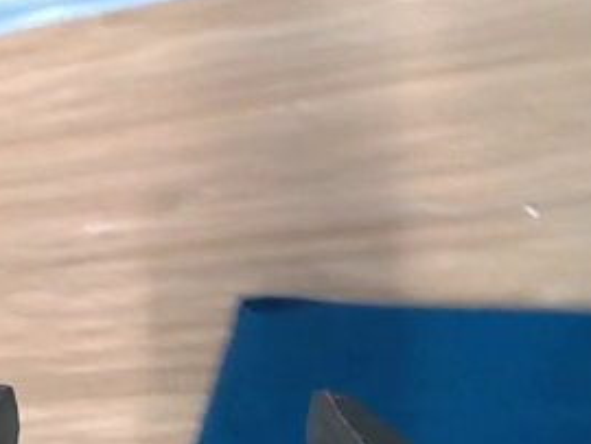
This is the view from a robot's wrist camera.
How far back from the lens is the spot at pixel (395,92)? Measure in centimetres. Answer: Its depth is about 21 cm.
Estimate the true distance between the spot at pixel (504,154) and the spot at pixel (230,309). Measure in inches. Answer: I'd say 3 in.
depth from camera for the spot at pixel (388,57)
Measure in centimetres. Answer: Maybe 21 cm.
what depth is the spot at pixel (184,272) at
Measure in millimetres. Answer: Maybe 215 mm.
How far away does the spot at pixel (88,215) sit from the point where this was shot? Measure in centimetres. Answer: Approximately 22 cm.
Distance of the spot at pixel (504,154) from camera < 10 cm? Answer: no
